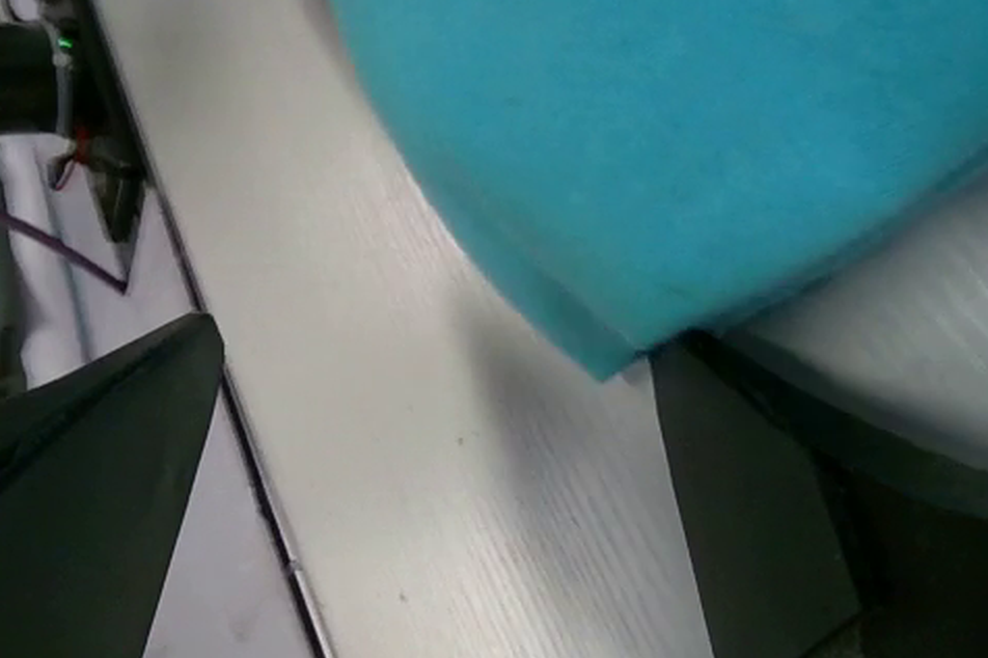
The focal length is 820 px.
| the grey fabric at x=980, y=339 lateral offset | Right: 0.07m. |
